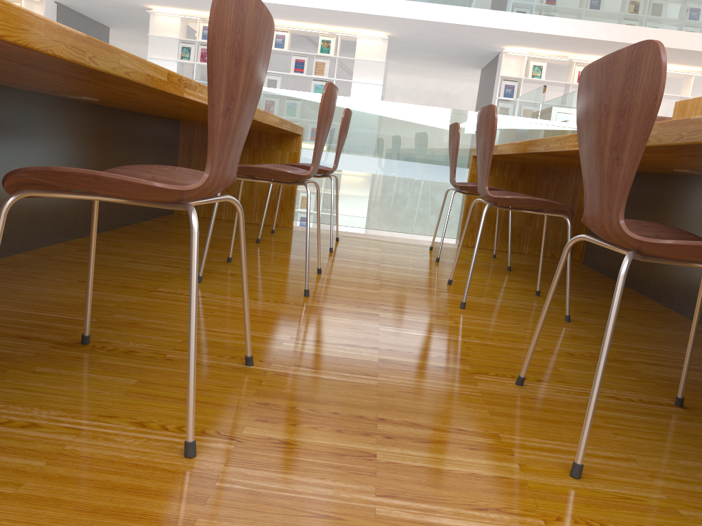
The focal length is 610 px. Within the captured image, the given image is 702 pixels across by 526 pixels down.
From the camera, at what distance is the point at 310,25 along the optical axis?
9181mm

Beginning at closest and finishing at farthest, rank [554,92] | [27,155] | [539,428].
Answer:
[539,428] → [27,155] → [554,92]

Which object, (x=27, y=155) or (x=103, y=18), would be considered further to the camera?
(x=103, y=18)

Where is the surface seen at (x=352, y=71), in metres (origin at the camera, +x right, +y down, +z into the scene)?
(0.02, -3.60, 11.42)

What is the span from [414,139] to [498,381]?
2556 mm

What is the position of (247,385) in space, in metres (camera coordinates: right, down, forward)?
(-0.20, 0.24, 1.20)

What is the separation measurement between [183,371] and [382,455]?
1.55 feet

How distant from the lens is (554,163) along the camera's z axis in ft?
10.5

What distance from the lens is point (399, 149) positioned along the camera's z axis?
374 centimetres

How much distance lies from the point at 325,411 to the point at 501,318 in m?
1.04

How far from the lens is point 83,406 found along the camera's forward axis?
3.36 ft

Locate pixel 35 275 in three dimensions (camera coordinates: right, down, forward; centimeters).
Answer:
(-96, 4, 184)

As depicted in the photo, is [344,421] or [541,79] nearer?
[344,421]

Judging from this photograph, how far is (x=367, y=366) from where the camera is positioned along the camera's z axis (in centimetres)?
139

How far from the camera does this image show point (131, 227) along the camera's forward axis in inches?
117

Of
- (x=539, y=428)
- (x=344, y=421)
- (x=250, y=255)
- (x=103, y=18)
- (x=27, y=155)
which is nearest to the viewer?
(x=344, y=421)

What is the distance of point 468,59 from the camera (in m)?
10.5

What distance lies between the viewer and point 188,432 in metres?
0.90

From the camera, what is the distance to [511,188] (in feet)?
12.2

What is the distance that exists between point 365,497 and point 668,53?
909 cm

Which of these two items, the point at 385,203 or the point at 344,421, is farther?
the point at 385,203

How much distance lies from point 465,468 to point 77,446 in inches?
23.3

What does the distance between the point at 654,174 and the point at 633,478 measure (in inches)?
86.5
